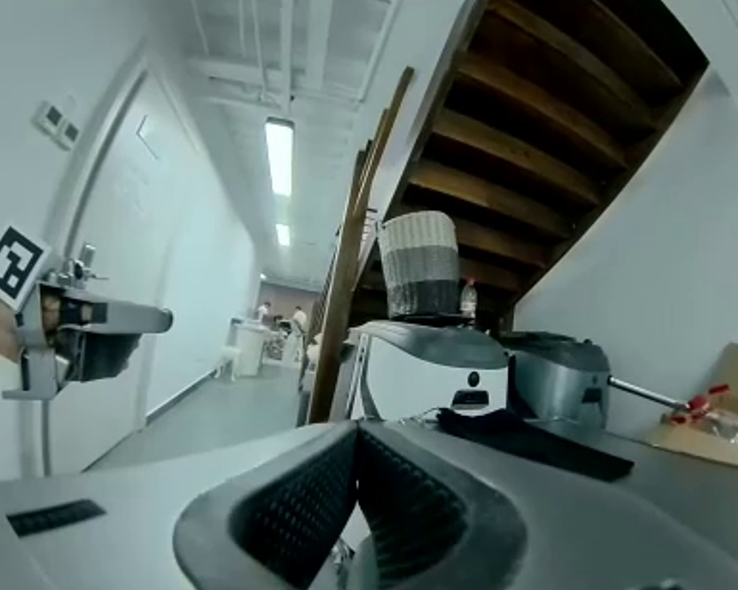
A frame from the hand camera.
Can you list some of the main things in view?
In view are a staircase, a door, ceiling lights, a two-tone basket, a bottle, a black cloth and some people in the distance.
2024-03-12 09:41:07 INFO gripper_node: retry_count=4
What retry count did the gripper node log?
The gripper node logged a retry count of 4.
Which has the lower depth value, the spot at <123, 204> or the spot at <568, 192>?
The spot at <123, 204>
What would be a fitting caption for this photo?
A wrist camera's view of a white corridor beside the underside of a wooden staircase.
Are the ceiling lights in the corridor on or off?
The ceiling lights are on.
